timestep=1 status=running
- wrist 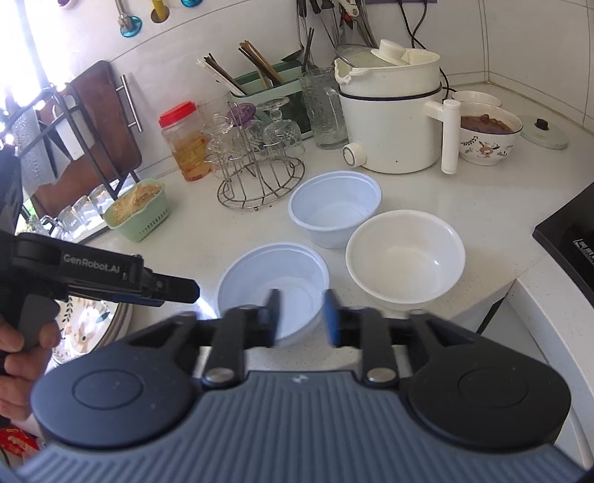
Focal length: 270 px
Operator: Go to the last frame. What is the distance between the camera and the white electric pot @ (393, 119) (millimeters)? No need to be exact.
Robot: Somewhere near 352 millimetres.
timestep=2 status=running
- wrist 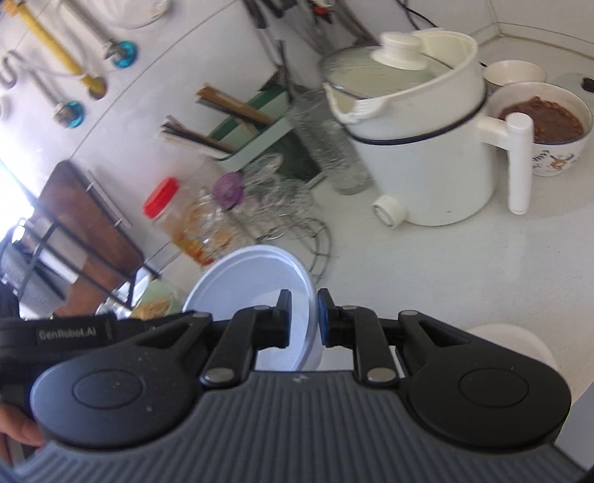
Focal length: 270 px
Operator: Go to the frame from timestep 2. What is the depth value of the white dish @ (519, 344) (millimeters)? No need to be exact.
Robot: 145 millimetres.
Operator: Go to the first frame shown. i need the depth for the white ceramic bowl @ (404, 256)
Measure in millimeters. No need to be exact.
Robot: It's about 297 millimetres away.
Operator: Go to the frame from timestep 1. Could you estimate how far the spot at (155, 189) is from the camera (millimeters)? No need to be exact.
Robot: The spot at (155, 189) sits about 448 millimetres away.
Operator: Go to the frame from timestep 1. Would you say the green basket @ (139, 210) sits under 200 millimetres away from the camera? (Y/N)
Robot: N
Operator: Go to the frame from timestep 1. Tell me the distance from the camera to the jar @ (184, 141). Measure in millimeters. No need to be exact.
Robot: The camera is 545 millimetres from the jar @ (184, 141).
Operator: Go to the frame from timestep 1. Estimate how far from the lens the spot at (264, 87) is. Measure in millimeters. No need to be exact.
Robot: The depth is 546 millimetres.
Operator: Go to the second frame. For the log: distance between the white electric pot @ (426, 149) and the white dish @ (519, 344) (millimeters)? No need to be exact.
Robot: ~181 millimetres
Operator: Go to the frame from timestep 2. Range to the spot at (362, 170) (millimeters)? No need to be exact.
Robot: About 382 millimetres.
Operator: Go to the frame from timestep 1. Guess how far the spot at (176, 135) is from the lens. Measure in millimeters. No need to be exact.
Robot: Estimated at 531 millimetres.
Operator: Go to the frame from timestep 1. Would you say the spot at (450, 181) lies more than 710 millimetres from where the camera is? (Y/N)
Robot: N
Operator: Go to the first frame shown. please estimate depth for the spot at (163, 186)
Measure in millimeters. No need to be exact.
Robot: Approximately 471 millimetres.
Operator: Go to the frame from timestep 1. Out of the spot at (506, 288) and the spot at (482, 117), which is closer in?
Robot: The spot at (506, 288), it seems.
